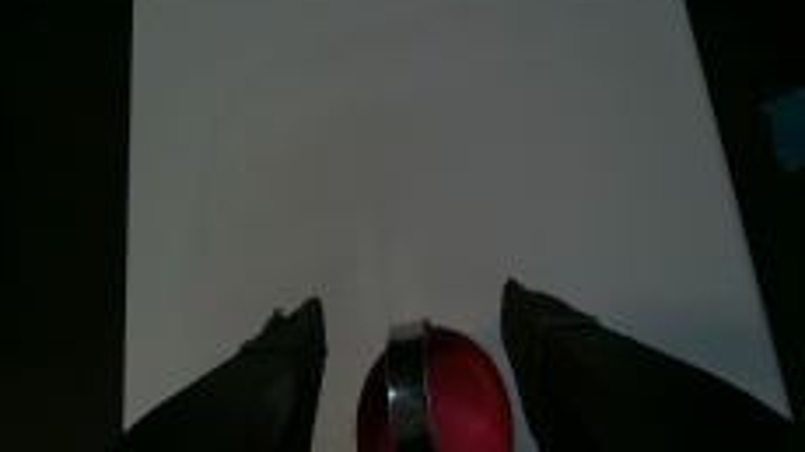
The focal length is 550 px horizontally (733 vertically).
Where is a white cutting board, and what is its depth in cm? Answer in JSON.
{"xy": [421, 64], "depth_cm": 24.5}
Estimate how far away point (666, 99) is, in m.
0.213
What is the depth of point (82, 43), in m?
0.312
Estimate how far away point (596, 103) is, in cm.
22.0
